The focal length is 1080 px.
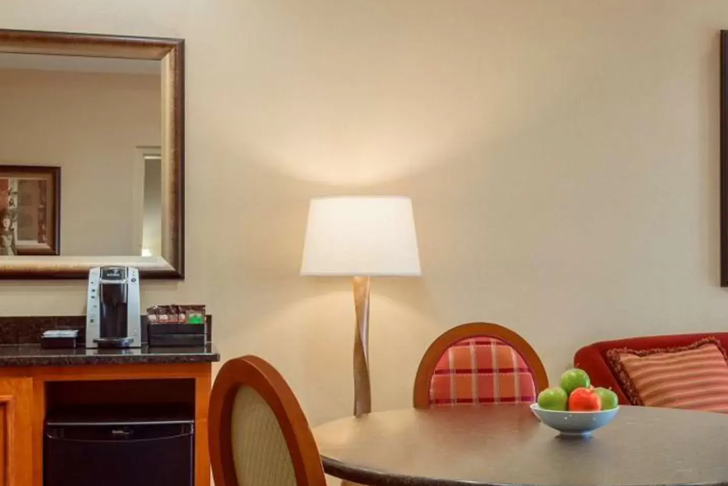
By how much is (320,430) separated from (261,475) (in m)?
0.54

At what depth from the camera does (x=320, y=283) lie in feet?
13.0

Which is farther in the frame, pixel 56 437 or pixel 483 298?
pixel 483 298

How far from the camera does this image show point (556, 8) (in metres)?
4.16

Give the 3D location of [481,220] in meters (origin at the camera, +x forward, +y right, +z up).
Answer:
(4.07, 0.45, 0.09)

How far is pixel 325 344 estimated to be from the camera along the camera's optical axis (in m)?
3.96

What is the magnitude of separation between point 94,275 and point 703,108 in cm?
242

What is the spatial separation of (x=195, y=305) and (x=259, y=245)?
1.05ft

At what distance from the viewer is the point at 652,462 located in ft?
6.60

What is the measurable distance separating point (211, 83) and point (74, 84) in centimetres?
46

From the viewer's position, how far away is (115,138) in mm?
3818

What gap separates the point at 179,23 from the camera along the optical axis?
388 cm

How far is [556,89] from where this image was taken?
4147 mm

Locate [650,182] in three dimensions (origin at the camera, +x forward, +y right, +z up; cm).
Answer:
(420, 113, 24)

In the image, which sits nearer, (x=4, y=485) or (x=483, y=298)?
(x=4, y=485)

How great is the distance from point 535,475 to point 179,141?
89.8 inches

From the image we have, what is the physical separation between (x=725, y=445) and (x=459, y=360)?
1.10m

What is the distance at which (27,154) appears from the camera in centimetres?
377

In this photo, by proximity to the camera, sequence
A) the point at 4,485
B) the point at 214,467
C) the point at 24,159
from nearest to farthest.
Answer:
1. the point at 214,467
2. the point at 4,485
3. the point at 24,159

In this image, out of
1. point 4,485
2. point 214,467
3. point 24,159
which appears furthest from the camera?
point 24,159

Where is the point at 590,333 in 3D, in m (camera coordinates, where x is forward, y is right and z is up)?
(4.14, 0.88, -0.35)

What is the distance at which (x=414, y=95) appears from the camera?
404cm

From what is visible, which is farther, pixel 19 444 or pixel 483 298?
pixel 483 298
